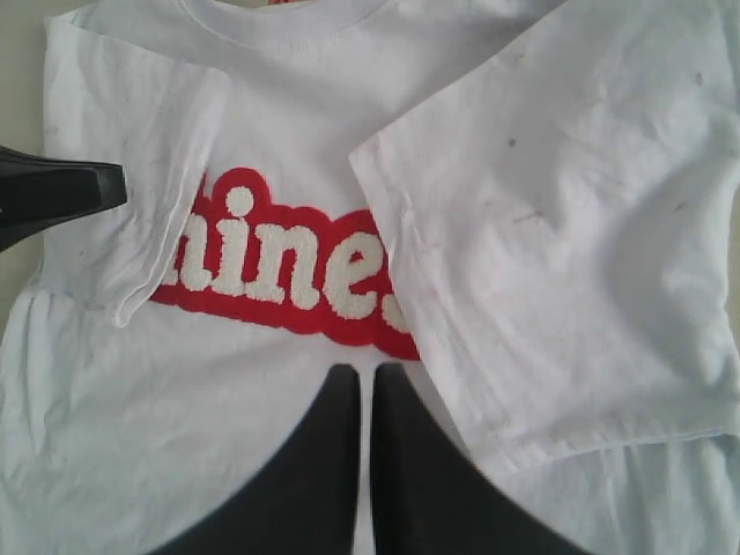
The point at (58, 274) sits 16 inches from the camera.
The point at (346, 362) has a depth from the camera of 11 inches.
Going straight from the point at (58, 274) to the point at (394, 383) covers 15 inches.
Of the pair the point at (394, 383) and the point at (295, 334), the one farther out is the point at (295, 334).
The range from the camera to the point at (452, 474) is 3 inches.
